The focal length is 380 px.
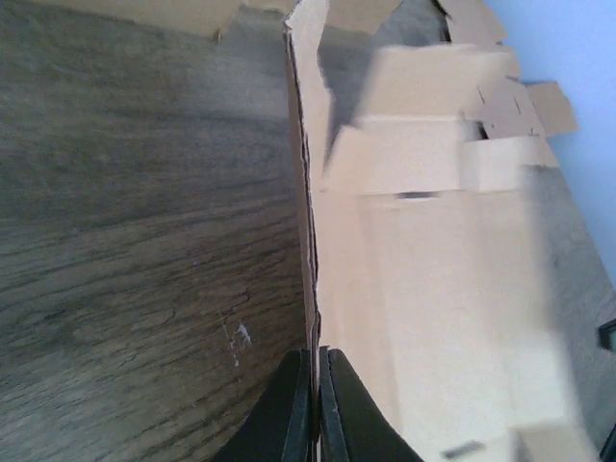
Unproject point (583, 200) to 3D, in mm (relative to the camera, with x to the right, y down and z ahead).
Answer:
(463, -57, 635)

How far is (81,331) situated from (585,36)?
2.567 feet

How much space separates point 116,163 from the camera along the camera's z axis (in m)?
0.208

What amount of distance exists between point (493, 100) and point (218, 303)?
499mm

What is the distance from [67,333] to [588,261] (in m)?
0.648

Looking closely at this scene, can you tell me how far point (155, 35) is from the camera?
24.8 cm

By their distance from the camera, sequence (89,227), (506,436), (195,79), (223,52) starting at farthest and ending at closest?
(506,436), (223,52), (195,79), (89,227)

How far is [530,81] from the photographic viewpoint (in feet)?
2.185

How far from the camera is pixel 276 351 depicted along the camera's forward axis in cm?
22.7

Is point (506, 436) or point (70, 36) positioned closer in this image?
point (70, 36)

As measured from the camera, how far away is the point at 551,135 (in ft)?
1.999

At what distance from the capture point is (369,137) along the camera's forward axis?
1.036 feet

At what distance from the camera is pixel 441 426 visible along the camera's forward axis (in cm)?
27.6

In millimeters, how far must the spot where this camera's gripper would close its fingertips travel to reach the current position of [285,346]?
142

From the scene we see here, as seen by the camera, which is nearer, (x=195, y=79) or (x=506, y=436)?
(x=195, y=79)

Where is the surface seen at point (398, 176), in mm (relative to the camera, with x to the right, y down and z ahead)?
(75, -50, 324)

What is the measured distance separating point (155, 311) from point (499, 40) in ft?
2.210

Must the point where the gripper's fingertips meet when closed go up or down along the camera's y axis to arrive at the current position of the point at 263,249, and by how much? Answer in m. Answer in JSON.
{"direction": "up", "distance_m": 0.025}

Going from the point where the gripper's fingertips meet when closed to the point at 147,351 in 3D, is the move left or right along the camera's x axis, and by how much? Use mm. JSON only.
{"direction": "left", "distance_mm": 83}

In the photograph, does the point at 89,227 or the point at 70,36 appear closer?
the point at 89,227

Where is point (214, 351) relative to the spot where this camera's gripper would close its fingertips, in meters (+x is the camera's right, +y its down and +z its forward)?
(-0.054, 0.030, 0.111)

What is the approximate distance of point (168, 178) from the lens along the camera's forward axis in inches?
8.76

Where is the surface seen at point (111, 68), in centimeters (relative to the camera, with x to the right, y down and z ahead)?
(-12.0, -9.9, 22.3)

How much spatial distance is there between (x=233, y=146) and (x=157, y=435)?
17.5 centimetres

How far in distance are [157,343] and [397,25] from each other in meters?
0.436

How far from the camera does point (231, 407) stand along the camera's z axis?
0.202m

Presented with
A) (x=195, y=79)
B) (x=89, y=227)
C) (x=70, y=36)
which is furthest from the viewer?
(x=195, y=79)
